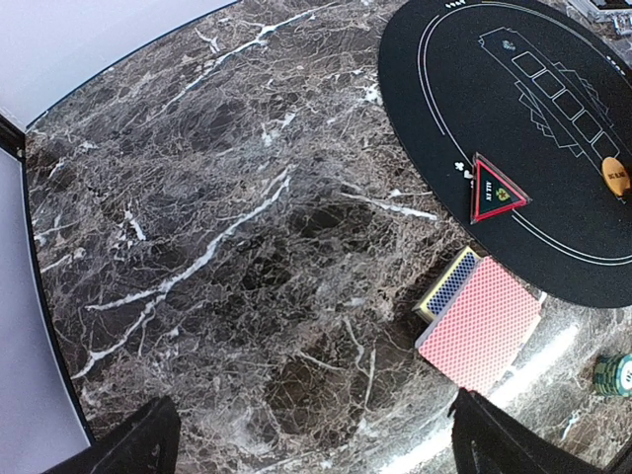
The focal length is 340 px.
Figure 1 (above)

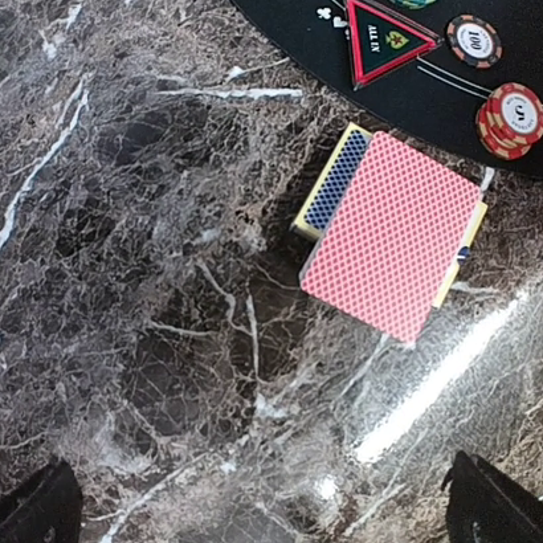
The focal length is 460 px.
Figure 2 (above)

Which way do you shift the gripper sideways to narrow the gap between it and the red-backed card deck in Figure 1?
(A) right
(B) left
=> (A)
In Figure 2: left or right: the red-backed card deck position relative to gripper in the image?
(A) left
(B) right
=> (B)
